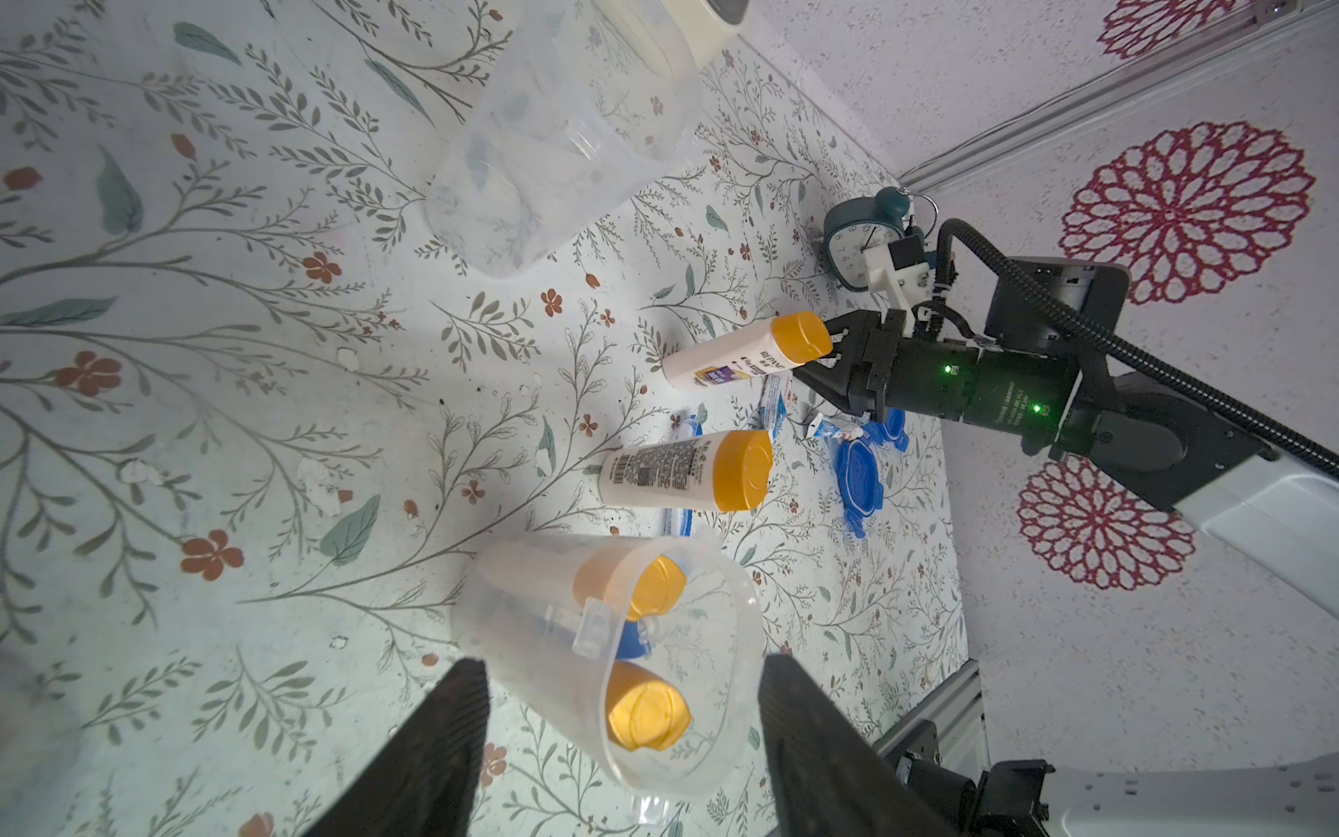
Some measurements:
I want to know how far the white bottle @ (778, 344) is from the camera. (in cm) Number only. 28.3
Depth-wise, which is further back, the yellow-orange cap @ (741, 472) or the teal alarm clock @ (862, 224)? teal alarm clock
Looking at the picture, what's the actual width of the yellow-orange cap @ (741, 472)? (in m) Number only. 0.027
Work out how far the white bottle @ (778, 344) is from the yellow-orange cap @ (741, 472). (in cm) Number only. 9.7
